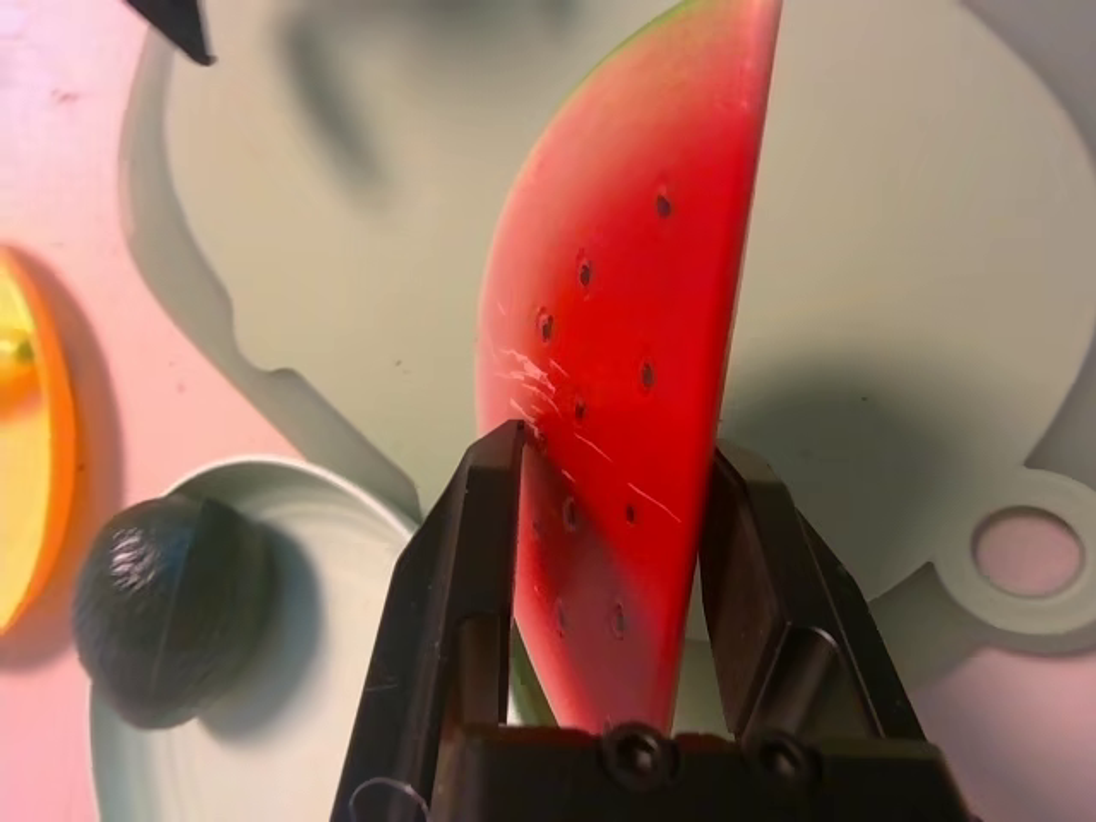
[INFO] Euclidean the avocado at (173, 607)–the red watermelon wedge at (607, 309): 167 millimeters
[INFO] far object the red watermelon wedge vs the avocado: The avocado
[INFO] the avocado width: 58 millimeters
